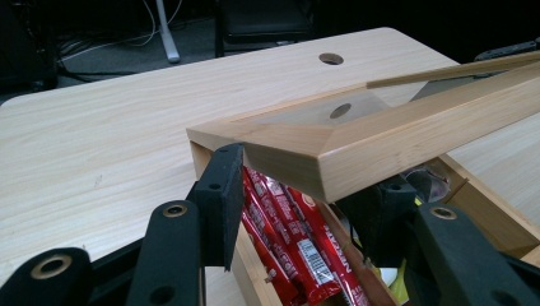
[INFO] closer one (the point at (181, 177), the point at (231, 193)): The point at (231, 193).
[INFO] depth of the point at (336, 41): 61.5 cm.
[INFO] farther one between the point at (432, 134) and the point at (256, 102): The point at (256, 102).
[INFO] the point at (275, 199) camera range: 23.3 cm.
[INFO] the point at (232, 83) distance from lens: 47.3 cm.
